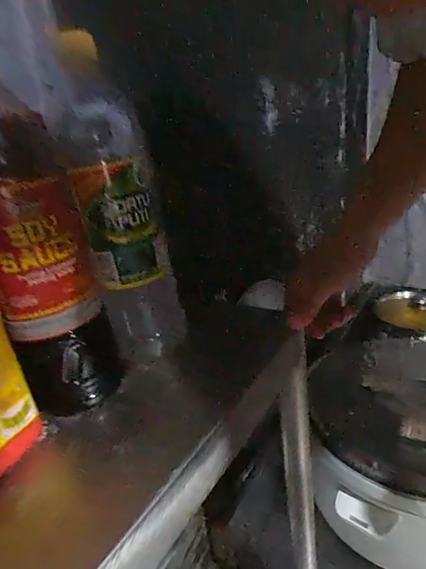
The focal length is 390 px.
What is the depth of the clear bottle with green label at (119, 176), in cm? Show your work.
Opposite edges: (65, 28), (164, 352)
Physical span: about 29.3 cm
Span in pixels = sqrt((164 - 65)^2 + (352 - 28)^2) = 339 px
Depth = focal length * physical span / span in pixels = 390 * 29.3 / 339 = 33.7 cm
